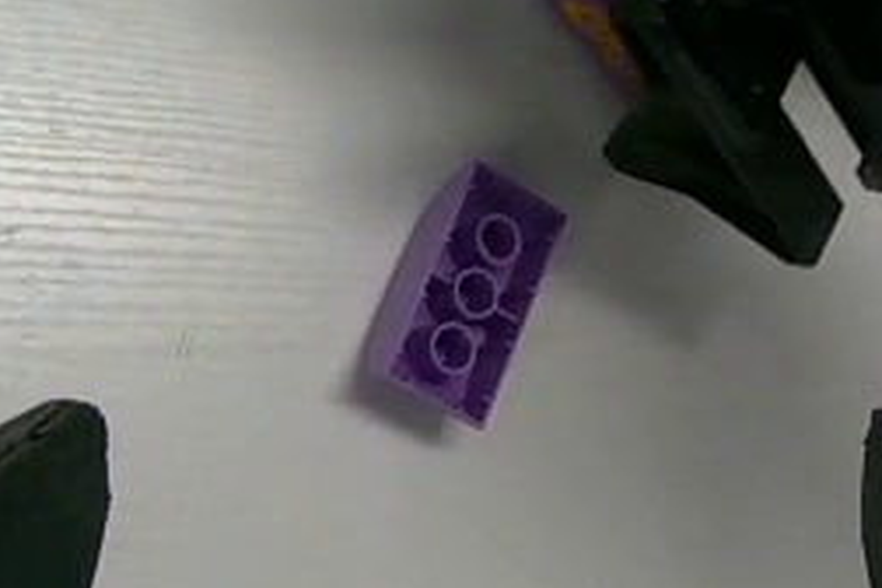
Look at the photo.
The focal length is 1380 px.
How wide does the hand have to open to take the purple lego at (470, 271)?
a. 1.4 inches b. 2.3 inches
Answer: a
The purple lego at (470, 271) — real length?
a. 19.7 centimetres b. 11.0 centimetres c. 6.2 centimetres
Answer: c
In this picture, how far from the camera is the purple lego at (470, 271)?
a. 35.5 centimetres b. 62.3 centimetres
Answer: a
